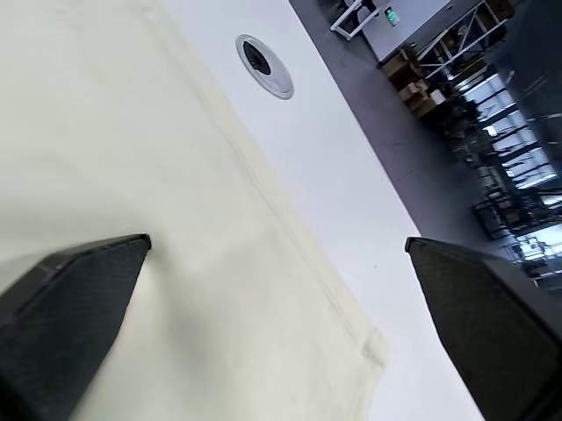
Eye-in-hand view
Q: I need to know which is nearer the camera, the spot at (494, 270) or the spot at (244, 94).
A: spot at (494, 270)
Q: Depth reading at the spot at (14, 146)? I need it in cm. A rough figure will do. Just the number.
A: 8
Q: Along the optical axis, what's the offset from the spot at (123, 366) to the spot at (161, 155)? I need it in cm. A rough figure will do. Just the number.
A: 4
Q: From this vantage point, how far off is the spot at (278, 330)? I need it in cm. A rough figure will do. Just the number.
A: 12
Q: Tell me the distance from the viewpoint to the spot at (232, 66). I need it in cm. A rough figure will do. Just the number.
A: 19
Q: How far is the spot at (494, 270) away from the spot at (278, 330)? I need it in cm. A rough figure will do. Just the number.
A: 8
